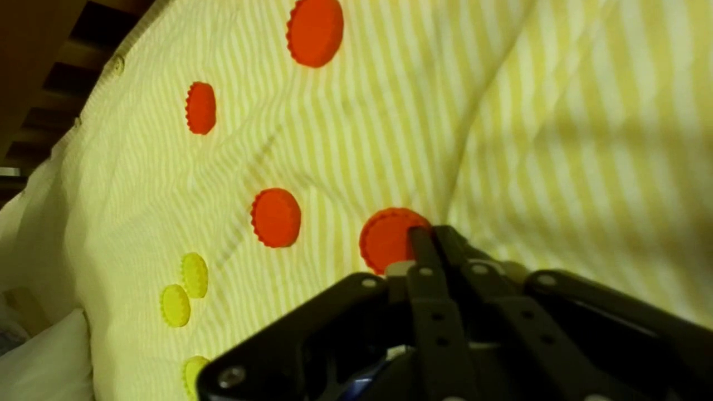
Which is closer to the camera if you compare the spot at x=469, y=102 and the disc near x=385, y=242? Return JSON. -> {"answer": "spot at x=469, y=102"}
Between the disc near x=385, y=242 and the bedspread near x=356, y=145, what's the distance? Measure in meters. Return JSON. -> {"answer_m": 0.044}
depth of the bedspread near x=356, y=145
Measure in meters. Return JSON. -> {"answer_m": 0.176}
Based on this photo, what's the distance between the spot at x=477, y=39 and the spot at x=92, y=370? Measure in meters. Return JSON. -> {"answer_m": 0.490}
